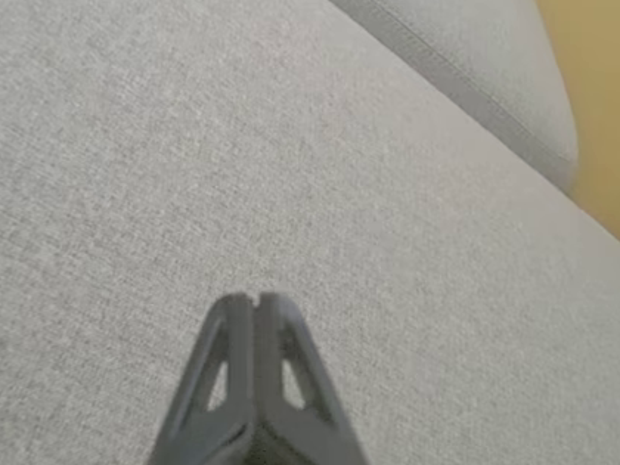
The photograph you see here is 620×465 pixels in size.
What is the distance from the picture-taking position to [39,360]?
0.603 feet

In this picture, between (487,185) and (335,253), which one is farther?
(487,185)

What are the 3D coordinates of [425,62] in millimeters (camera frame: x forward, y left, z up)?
(681, -106, 157)

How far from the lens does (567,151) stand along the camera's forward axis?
2.584ft

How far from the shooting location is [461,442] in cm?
28.1

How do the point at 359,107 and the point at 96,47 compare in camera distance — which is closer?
the point at 96,47

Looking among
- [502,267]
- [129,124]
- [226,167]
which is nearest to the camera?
[129,124]

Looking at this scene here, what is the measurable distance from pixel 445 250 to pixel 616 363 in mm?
137

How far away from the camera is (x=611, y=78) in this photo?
35.34 inches

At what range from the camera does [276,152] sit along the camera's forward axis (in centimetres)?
30.1

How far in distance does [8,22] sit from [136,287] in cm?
10.4

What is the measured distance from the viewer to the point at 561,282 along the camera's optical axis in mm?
423

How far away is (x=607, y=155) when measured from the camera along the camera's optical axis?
2.759ft

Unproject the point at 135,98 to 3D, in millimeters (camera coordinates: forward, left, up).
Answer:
(261, 64, 49)

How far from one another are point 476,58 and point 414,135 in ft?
1.072

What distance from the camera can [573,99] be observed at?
0.931m

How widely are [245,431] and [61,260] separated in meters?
0.144

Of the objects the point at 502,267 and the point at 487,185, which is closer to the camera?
the point at 502,267

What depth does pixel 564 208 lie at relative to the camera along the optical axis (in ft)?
1.736

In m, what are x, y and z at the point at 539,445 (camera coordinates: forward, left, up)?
(0.315, -0.098, -0.091)

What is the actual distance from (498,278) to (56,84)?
23.4cm

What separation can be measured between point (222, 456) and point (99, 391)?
0.130 meters

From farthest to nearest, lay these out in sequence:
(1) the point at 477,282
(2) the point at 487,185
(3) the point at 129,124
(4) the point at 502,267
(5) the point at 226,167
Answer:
(2) the point at 487,185
(4) the point at 502,267
(1) the point at 477,282
(5) the point at 226,167
(3) the point at 129,124
